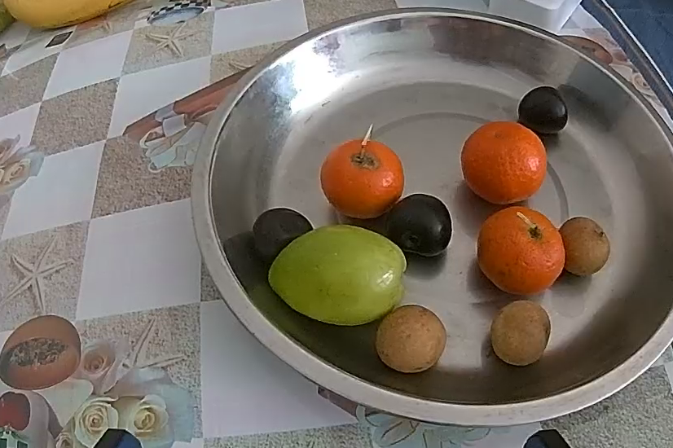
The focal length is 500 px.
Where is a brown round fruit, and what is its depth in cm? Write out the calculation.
Position in the image: (410, 335)
Endpoints: (375, 338), (446, 338)
Size in pixels = 446 − 375 = 71 px
Physical size ≈ 2.6 cm
Depth = focal length × physical size / size in pixels = 500 × 2.6 / 71 = 18.3 cm
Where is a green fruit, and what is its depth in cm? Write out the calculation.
Position in the image: (341, 276)
Endpoints: (272, 266), (403, 282)
Size in pixels = √((403 − 272)² + (282 − 266)²) = 132 px
Physical size ≈ 5.1 cm
Depth = focal length × physical size / size in pixels = 500 × 5.1 / 132 = 19.3 cm
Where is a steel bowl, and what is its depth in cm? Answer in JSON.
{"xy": [423, 77], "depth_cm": 26.4}
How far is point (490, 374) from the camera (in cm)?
18.7
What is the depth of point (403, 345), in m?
0.179
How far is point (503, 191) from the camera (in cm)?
20.5
